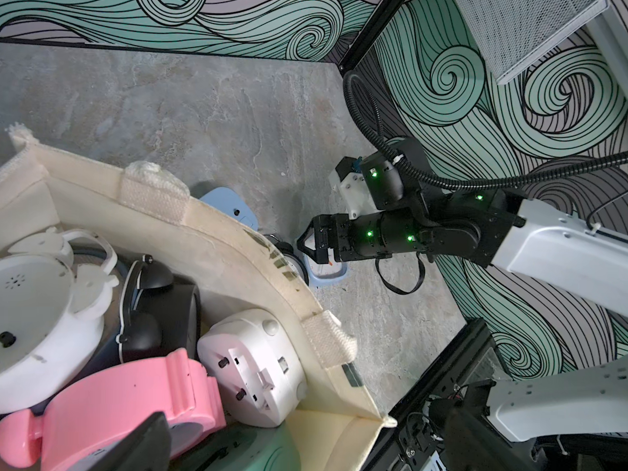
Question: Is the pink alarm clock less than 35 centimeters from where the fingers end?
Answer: yes

